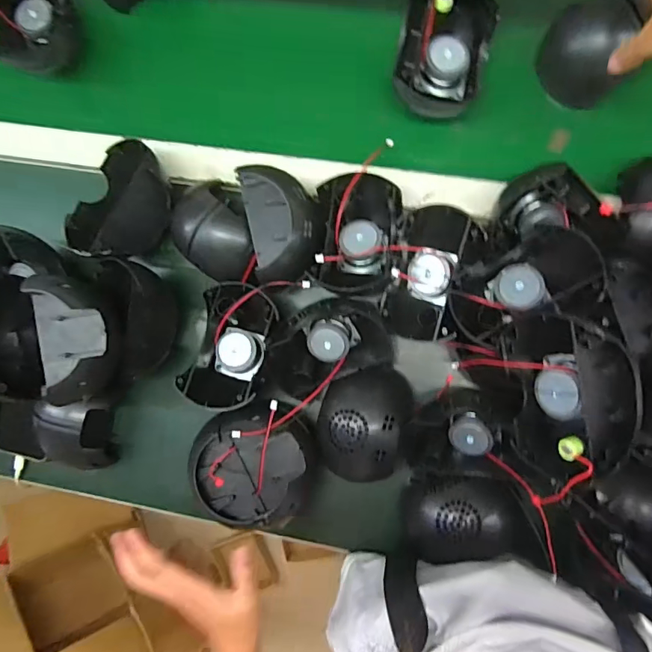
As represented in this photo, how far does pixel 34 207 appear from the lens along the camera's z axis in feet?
2.81

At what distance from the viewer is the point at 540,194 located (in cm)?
44.5

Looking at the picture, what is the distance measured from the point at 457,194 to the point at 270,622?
1.22 m

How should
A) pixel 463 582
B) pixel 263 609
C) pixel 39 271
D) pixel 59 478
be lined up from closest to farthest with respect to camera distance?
pixel 463 582 < pixel 39 271 < pixel 59 478 < pixel 263 609

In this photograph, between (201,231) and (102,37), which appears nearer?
(201,231)

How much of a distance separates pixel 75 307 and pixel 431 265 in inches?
13.86

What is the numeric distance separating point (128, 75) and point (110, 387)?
1.368 feet

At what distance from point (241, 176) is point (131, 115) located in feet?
0.99

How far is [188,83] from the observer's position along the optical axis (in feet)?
2.21

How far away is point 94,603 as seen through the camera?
1048mm

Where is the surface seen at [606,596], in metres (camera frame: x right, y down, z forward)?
(0.268, 0.259, 0.415)

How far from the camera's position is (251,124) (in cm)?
73.2

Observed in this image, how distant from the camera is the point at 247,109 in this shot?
0.72 meters

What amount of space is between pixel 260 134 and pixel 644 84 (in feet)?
1.66

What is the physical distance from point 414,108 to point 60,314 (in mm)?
408

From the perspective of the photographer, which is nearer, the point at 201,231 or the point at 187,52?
the point at 201,231

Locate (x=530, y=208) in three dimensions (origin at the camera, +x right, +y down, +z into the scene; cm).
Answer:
(20.2, -11.5, 45.2)

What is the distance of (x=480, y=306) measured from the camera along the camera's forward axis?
1.376 ft

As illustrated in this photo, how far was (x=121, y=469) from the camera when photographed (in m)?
0.59

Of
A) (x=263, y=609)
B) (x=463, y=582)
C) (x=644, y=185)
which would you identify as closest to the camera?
(x=463, y=582)

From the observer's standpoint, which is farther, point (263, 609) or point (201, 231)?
point (263, 609)

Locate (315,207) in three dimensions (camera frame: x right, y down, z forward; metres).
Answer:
(-0.010, -0.123, 0.495)

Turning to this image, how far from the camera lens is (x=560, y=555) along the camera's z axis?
0.45m
